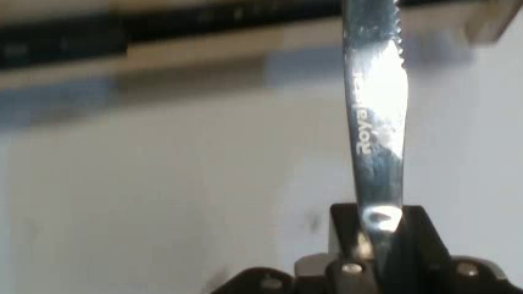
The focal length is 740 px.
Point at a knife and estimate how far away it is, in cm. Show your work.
Location: (376, 78)
Edges: (344, 63), (401, 58)
Size in pixels = sqrt((401 - 344)^2 + (63 - 58)^2) = 57 px
True size: about 1.4 cm
Depth = focal length * true size / size in pixels = 740 * 1.4 / 57 = 18.2 cm
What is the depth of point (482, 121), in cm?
41.8
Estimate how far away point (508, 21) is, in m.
0.40
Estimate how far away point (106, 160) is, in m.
0.40
